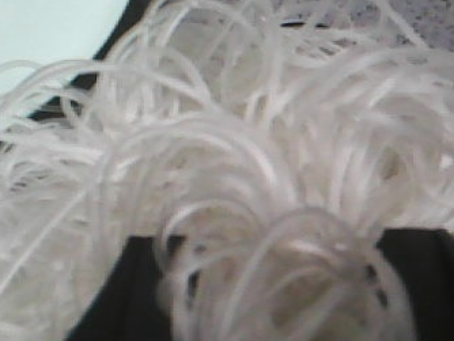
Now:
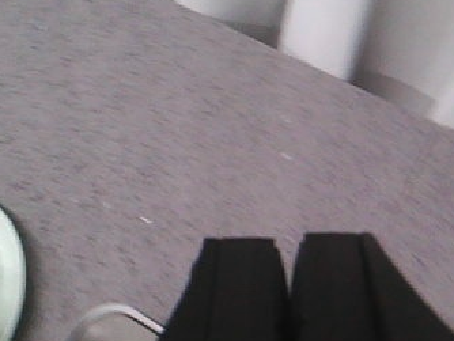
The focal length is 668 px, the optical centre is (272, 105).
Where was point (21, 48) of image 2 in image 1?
out of view
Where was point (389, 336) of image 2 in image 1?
on the gripper
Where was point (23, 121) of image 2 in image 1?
out of view
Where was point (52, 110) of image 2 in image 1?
out of view
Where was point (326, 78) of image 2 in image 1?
out of view
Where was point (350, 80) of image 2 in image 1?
out of view
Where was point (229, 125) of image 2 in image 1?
out of view
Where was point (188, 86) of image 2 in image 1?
out of view
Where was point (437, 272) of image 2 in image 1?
out of view
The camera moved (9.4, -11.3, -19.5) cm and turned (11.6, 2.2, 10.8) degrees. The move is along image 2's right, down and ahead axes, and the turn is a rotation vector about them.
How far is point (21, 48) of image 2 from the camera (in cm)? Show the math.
In image 1: out of view, so can't triangulate
Depth by eye ≈ 56.0 cm
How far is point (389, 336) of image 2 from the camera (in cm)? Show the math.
In image 1: it moves with the camera, so can't triangulate
Depth by eye ≈ 8.0 cm
